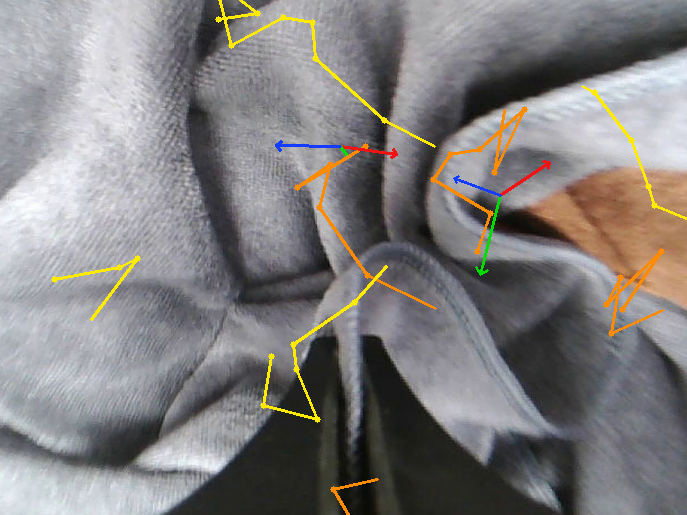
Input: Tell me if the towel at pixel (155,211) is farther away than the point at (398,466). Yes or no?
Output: Yes.
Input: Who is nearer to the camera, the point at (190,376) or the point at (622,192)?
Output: The point at (622,192).
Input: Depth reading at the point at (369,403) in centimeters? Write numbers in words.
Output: Nine centimetres.
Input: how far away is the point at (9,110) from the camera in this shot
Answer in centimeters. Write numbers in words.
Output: Fourteen centimetres.
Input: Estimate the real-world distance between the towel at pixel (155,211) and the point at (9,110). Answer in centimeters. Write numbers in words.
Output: Five centimetres.
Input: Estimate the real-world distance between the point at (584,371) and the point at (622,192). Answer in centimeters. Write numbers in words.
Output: Five centimetres.
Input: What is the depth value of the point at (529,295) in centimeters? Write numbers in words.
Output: Fifteen centimetres.
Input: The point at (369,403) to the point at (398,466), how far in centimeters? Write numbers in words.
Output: Two centimetres.
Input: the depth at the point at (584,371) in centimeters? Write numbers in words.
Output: Fifteen centimetres.
